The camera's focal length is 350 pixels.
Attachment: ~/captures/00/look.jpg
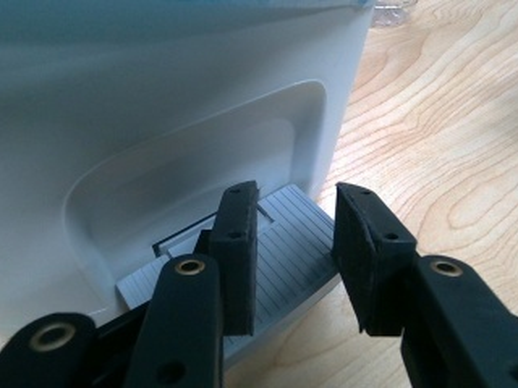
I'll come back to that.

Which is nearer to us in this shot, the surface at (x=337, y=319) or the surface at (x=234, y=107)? The surface at (x=234, y=107).
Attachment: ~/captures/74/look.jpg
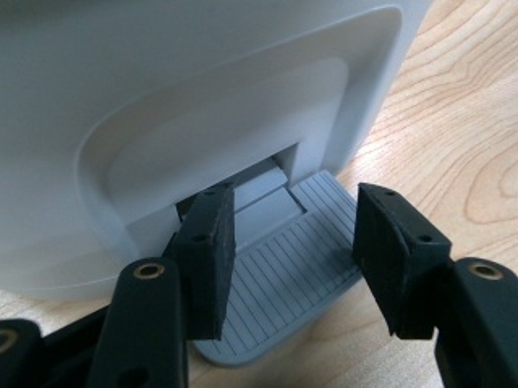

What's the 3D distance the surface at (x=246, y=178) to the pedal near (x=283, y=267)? Approx. 31 millimeters.
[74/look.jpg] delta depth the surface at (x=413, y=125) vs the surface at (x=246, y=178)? Approx. 47 millimeters.
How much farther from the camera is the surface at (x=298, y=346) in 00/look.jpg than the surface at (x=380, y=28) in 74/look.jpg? 41 millimeters.
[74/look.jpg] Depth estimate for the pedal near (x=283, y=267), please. Approx. 95 millimeters.
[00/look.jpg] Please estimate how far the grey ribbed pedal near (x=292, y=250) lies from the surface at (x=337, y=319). Approx. 42 millimeters.
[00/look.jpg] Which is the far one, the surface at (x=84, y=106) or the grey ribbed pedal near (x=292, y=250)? The grey ribbed pedal near (x=292, y=250).
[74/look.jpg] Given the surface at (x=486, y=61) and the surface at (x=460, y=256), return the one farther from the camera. The surface at (x=486, y=61).
